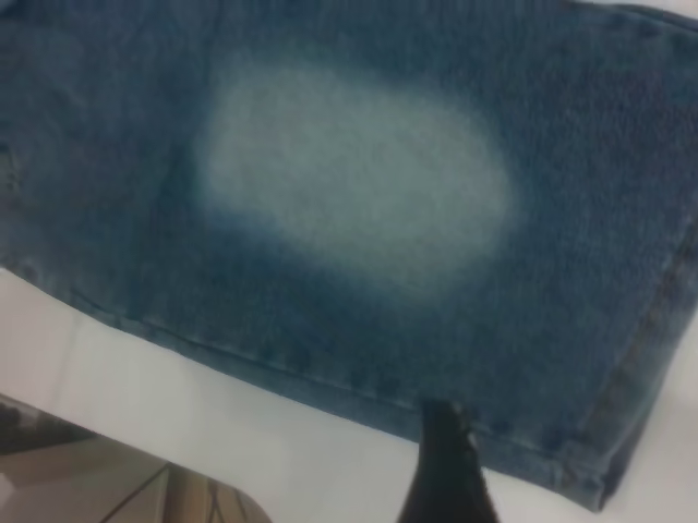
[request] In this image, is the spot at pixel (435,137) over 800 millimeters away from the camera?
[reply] No
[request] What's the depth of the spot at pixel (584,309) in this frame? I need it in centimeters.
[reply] It's roughly 28.2 centimeters from the lens.
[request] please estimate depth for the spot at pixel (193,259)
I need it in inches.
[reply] Roughly 14.8 inches from the viewpoint.
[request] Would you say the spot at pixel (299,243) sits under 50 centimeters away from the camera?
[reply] Yes
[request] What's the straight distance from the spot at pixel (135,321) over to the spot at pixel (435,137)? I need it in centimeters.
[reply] Somewhere around 20.4 centimeters.
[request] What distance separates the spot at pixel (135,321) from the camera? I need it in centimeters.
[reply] About 39.1 centimeters.
